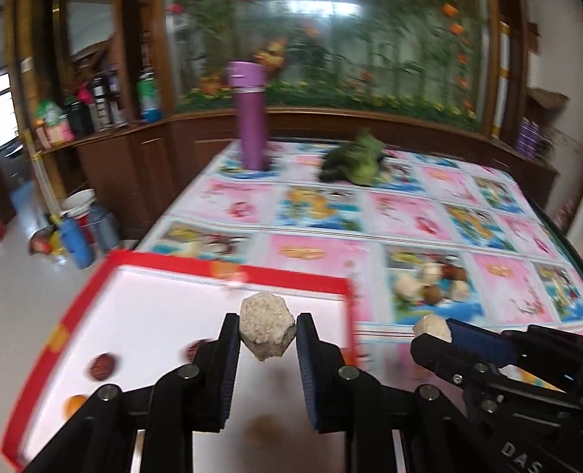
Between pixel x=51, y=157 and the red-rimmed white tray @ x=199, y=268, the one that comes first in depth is the red-rimmed white tray @ x=199, y=268.
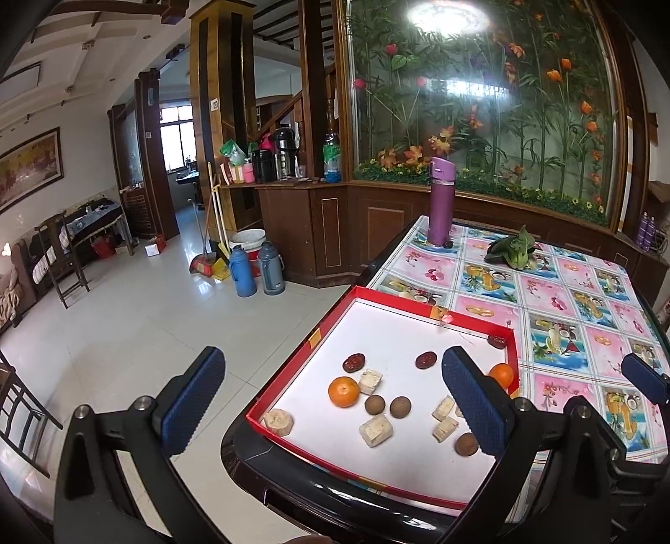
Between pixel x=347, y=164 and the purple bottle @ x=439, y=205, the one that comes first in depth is the purple bottle @ x=439, y=205.
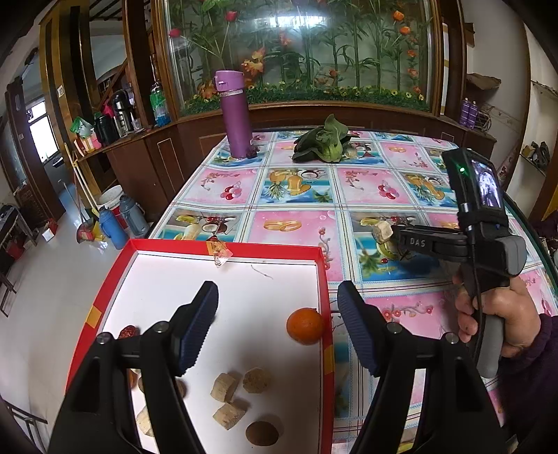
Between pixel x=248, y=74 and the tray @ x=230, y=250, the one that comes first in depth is the tray @ x=230, y=250.
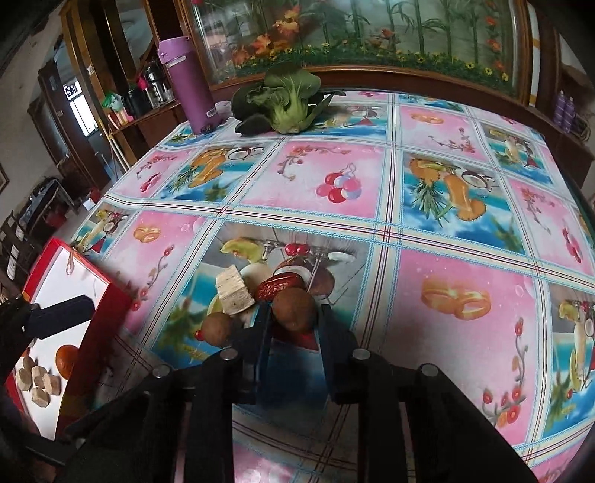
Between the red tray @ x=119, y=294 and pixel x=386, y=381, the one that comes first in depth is pixel x=386, y=381.
